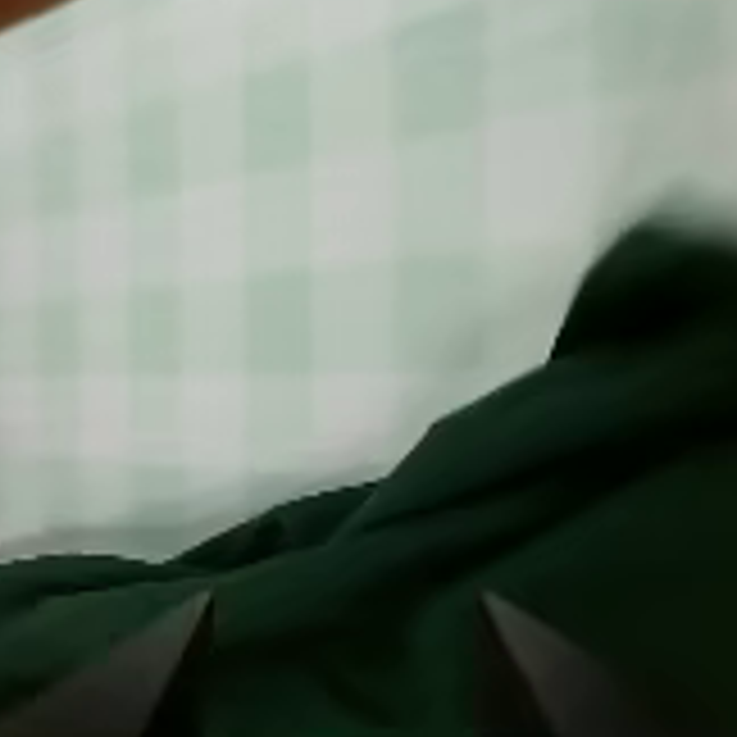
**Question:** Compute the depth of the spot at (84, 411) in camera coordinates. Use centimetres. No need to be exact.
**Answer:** 50

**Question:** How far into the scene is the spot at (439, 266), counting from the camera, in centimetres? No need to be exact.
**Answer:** 36

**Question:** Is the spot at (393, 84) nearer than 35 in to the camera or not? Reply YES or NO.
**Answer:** YES

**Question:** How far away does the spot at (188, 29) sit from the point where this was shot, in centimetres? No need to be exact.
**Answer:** 45

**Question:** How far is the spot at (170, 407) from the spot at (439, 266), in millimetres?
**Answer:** 157

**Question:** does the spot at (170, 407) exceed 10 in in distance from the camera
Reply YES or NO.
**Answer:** YES

